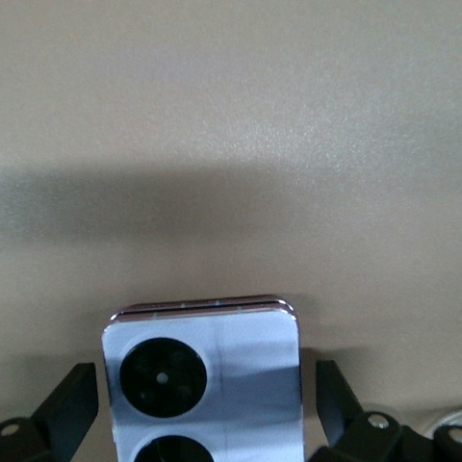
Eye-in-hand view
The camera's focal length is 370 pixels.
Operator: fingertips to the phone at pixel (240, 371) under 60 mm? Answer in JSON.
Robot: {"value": true}
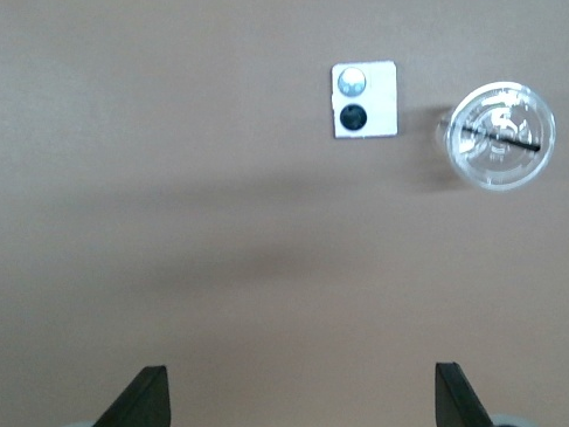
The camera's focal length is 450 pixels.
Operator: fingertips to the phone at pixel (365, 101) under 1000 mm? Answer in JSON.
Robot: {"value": true}
